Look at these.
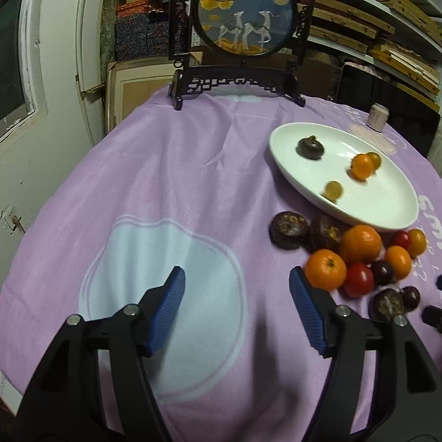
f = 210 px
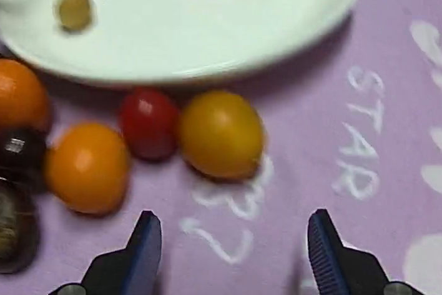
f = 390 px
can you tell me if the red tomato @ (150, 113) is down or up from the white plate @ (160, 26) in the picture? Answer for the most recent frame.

down

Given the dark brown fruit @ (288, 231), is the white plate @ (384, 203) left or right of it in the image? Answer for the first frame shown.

right

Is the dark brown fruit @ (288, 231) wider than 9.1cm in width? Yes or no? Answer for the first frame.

No.

